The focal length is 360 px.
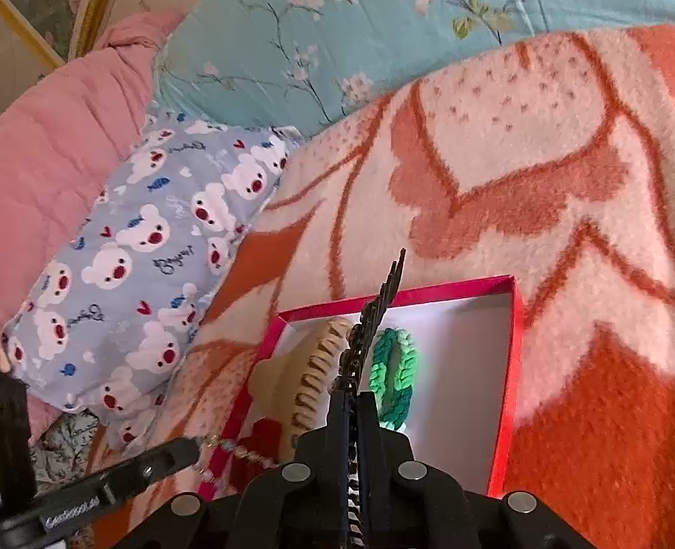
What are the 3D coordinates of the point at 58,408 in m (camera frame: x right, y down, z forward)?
(-0.415, 0.184, 0.379)

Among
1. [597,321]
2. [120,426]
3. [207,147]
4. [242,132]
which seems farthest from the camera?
[242,132]

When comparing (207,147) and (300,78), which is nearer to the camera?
(300,78)

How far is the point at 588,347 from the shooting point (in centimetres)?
15.7

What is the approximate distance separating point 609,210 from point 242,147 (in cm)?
48.7

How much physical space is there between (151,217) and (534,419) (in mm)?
472

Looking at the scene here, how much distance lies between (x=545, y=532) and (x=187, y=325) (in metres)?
0.47

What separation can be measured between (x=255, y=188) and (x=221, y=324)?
0.699ft

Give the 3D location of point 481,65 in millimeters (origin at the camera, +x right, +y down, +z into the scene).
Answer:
(140, -211, 292)

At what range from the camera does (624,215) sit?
0.596ft

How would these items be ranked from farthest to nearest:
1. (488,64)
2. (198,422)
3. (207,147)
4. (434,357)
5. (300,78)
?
(207,147), (300,78), (198,422), (488,64), (434,357)

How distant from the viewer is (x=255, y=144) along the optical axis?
52.8 cm

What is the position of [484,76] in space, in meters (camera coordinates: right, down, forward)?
(0.141, -0.198, 0.293)

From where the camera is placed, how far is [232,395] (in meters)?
0.32

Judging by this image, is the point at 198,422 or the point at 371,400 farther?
the point at 198,422

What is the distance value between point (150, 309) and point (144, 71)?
1.684 ft

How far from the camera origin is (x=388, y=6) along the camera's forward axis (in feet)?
1.02

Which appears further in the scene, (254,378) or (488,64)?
(488,64)

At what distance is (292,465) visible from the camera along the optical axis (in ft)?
0.25

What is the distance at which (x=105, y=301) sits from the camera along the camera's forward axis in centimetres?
38.3

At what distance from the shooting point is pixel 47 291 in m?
0.37

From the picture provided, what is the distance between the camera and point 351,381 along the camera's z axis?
0.12 meters

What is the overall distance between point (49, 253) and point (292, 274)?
1.364 feet
